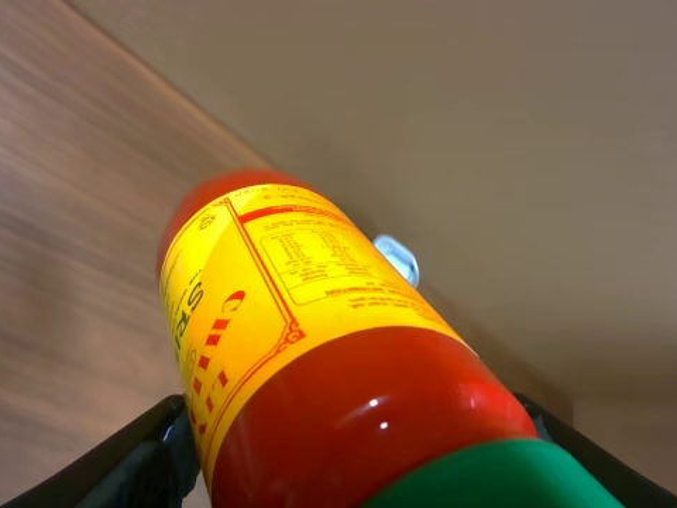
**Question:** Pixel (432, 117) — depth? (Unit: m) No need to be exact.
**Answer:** 0.50 m.

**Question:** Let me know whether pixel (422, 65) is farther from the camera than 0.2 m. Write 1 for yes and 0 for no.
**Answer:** 1

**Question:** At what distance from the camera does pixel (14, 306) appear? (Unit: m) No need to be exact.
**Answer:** 0.40 m.

